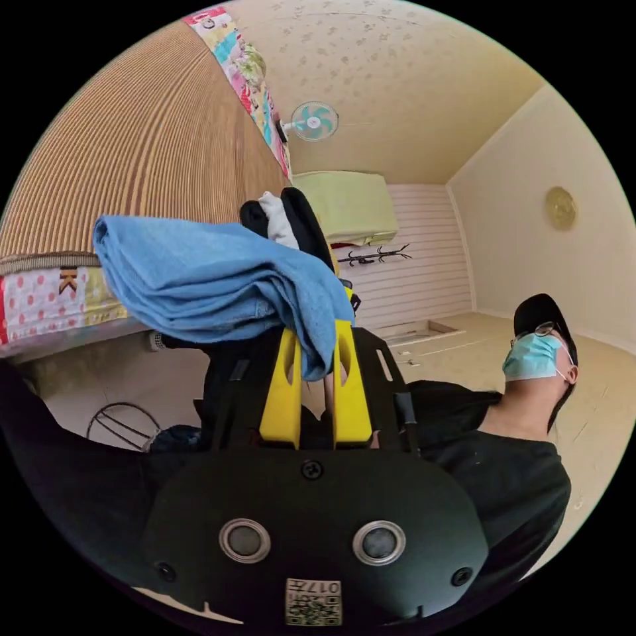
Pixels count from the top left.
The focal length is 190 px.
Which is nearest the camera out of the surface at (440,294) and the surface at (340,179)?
the surface at (340,179)
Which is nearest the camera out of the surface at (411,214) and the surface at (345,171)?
the surface at (345,171)
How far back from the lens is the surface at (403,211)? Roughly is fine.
~2.2m
